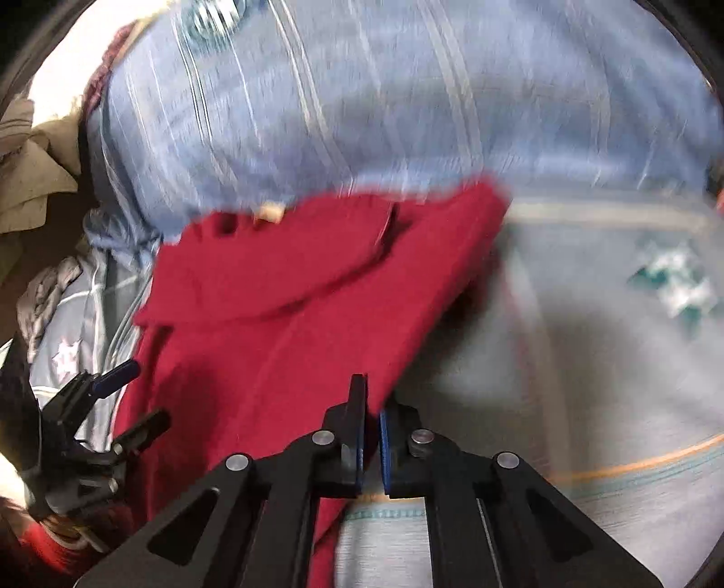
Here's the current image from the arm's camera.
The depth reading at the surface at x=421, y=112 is 23.6 centimetres.
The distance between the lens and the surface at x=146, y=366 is 23.3 centimetres.
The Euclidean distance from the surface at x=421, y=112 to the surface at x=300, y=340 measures 25.3 centimetres.
